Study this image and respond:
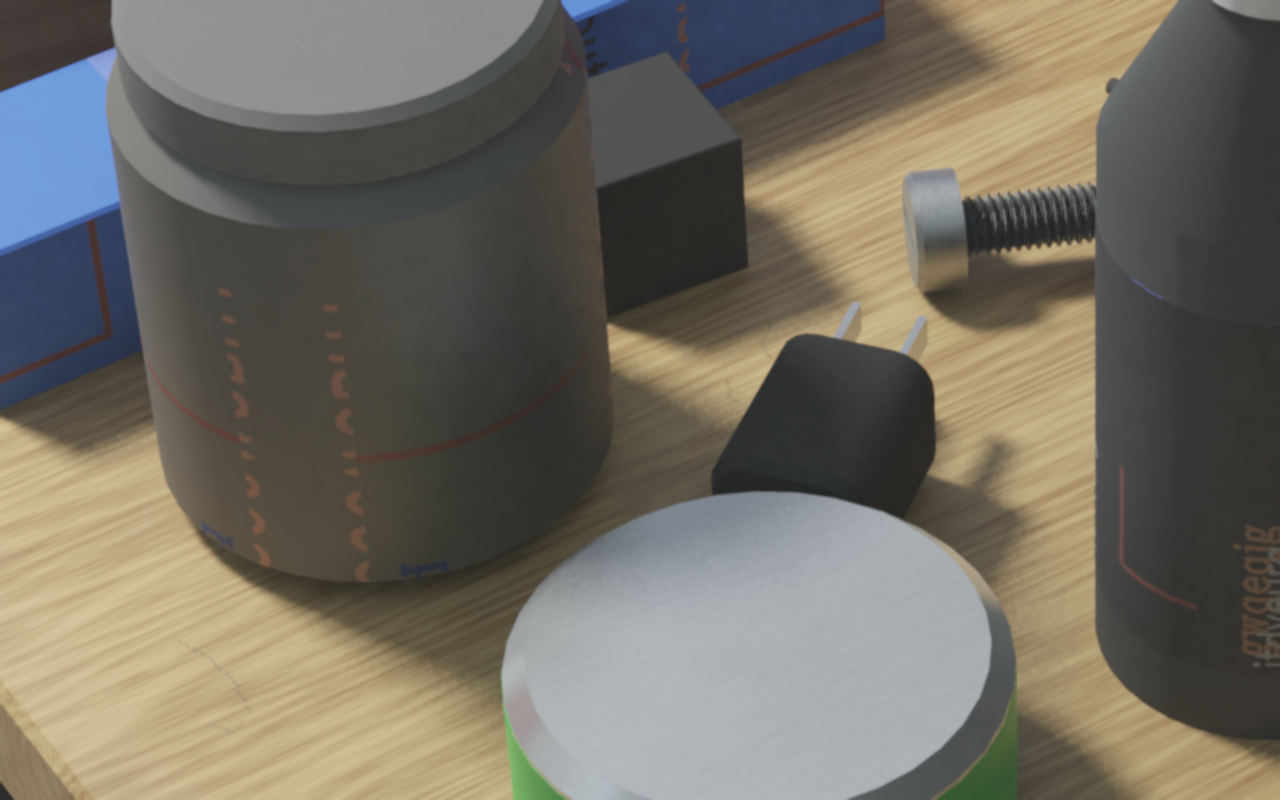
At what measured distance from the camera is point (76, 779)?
87.6 centimetres

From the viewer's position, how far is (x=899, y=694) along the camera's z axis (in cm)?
82.9

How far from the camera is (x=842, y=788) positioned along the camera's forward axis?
2.670 ft

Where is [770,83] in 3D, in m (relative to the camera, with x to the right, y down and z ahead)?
(0.026, -0.063, 1.011)

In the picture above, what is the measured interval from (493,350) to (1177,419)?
123 mm

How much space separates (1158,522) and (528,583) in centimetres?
12.3

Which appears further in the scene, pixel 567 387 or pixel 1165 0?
pixel 1165 0

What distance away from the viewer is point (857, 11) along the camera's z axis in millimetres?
1013

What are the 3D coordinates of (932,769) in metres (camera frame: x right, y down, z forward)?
(0.047, 0.059, 0.818)

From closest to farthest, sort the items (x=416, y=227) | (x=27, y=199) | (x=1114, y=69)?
(x=416, y=227), (x=27, y=199), (x=1114, y=69)

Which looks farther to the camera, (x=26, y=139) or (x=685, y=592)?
(x=26, y=139)

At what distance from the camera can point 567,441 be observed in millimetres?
903

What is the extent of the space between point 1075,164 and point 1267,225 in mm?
194

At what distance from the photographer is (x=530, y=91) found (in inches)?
33.74

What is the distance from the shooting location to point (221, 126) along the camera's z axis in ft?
2.77

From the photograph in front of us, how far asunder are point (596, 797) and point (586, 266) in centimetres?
11.3

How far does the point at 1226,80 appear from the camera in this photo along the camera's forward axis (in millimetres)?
793

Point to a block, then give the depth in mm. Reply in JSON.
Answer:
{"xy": [663, 184], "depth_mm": 947}
